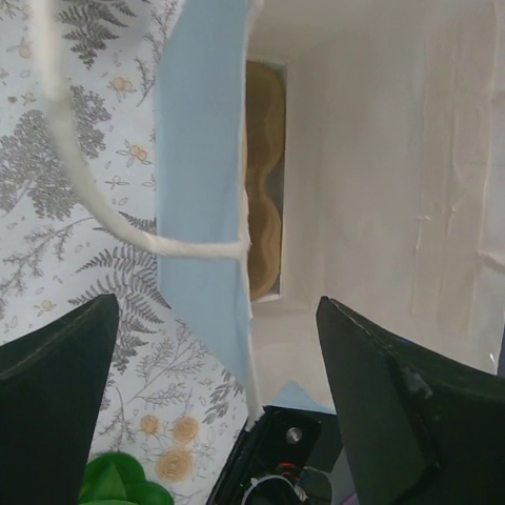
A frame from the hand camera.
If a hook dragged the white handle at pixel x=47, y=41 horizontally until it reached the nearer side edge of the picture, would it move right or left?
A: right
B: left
B
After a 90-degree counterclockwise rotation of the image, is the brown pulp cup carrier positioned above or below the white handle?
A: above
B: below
A
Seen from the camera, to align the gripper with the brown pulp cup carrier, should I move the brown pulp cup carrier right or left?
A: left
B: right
A
